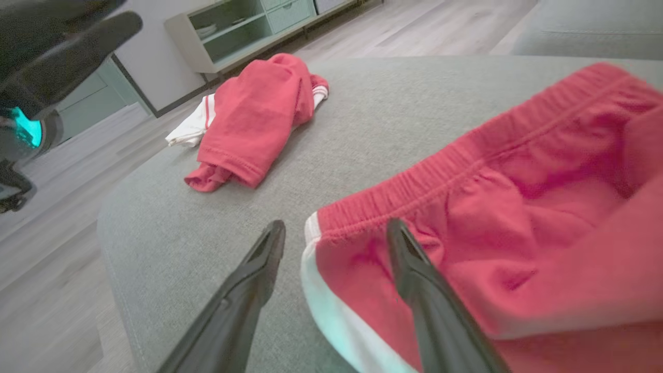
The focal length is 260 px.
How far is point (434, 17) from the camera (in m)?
1.73
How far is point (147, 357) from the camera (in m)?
0.17
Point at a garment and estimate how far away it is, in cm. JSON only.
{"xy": [263, 99], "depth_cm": 24.8}
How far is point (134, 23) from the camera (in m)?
0.14
